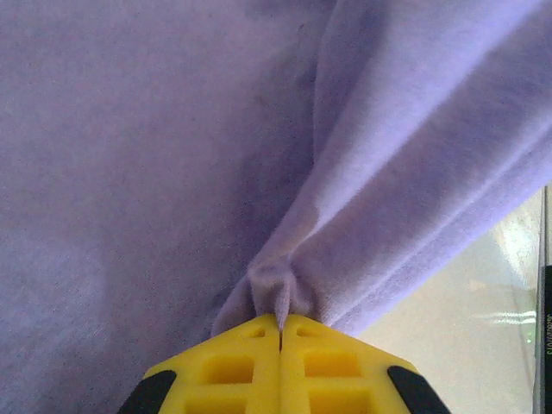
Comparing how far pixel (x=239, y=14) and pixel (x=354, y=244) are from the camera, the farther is pixel (x=239, y=14).
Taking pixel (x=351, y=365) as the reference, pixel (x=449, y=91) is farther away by 25 mm.
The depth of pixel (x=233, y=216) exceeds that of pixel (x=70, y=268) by 39 mm.
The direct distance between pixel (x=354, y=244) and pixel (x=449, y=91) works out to 52 mm.
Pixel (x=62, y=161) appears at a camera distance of 101 mm.
